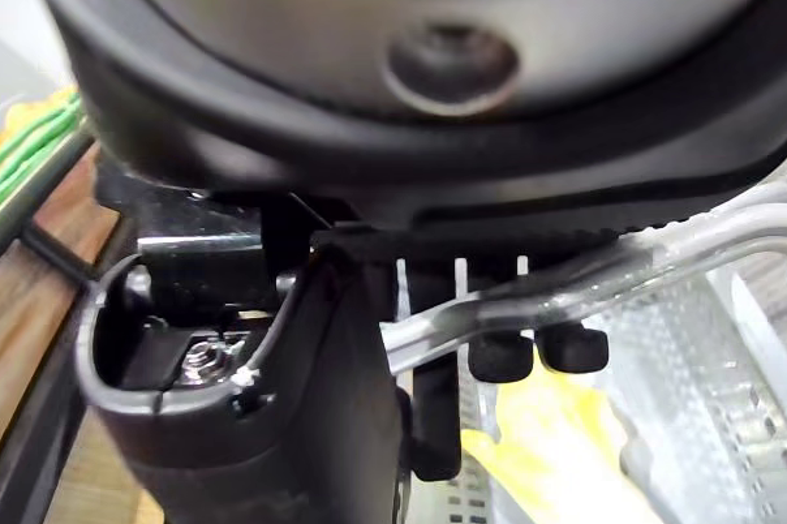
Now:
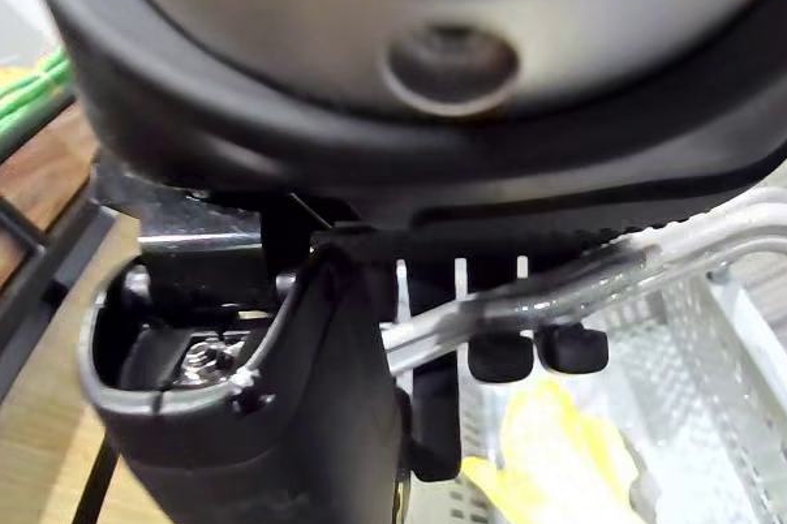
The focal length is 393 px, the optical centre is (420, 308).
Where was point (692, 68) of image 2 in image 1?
on the gripper
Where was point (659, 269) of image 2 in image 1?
moved
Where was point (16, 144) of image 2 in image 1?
[53, 178]
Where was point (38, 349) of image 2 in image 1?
hidden
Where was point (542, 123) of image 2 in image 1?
on the gripper
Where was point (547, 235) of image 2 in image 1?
on the gripper
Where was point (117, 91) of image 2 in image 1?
on the gripper
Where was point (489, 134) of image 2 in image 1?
moved
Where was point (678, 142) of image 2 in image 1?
on the gripper
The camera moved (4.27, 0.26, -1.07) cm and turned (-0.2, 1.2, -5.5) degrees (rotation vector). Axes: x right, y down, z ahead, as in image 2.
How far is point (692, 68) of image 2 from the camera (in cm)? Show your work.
Same point in image 1: it moves with the camera, so can't triangulate
Depth by eye ≈ 4.4 cm
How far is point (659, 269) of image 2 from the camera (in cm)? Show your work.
Same point in image 1: it moved, so can't triangulate
Depth by eye ≈ 10.0 cm
